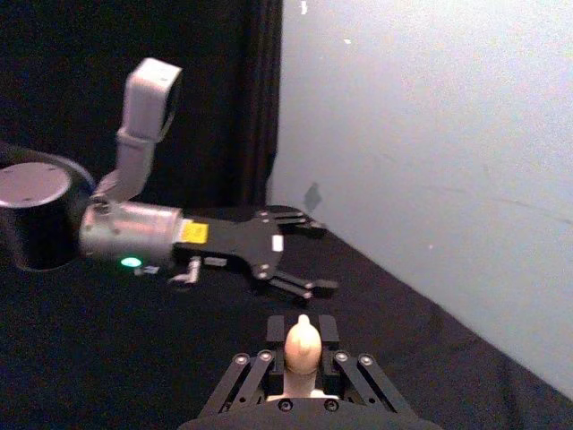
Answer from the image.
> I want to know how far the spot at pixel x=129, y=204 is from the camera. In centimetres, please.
It's 30.5 centimetres away.
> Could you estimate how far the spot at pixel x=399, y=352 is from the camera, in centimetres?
It's 40.6 centimetres away.
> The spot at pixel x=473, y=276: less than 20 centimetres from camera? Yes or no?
No
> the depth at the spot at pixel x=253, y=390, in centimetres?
That's 11.4 centimetres.
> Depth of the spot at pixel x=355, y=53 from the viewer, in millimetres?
Its depth is about 643 millimetres.
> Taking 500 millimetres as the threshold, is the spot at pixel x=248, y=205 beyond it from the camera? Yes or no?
Yes
